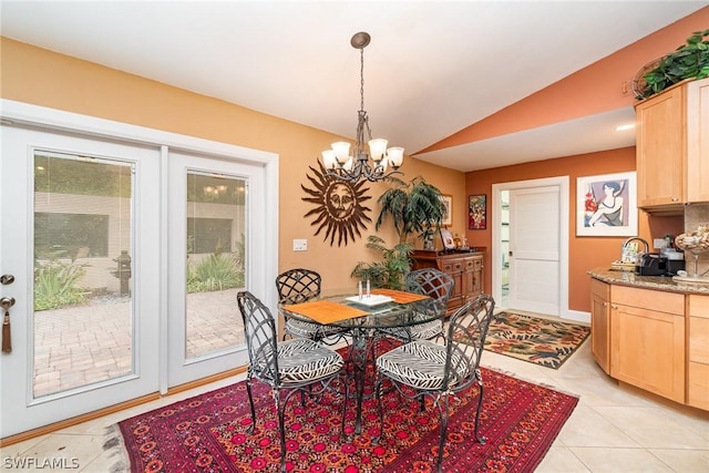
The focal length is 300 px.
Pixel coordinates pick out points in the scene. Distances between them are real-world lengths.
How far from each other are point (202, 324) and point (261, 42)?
2.37m

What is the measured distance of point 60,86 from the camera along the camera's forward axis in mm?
1985

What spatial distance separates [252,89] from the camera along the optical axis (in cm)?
265

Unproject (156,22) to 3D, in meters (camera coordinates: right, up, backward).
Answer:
(-1.24, 1.35, -1.92)

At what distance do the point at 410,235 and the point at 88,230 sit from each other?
144 inches

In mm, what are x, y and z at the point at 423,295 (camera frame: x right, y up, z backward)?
(614, -521, -2699)

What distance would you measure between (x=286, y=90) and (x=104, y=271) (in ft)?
6.79

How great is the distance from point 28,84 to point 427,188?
3635 millimetres

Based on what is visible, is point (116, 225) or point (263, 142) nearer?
point (116, 225)

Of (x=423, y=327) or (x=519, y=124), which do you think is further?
(x=519, y=124)

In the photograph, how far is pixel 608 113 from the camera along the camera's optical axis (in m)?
2.92

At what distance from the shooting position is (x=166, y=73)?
2.30m

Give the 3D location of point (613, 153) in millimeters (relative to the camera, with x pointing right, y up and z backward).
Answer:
(3537, 1136, -4160)

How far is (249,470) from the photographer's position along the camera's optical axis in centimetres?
162

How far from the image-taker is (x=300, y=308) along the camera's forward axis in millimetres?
2121

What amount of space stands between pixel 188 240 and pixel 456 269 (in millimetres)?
3455

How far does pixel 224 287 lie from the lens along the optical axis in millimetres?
2873

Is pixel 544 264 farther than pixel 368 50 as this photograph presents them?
Yes

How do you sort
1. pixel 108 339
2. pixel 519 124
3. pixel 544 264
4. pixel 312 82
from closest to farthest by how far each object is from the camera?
pixel 108 339, pixel 312 82, pixel 519 124, pixel 544 264

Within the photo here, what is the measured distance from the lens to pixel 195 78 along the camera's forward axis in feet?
7.88

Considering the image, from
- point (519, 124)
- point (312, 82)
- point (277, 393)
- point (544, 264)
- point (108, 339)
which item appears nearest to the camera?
point (277, 393)

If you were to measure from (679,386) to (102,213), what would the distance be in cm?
429

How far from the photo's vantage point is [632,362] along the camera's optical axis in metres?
2.38
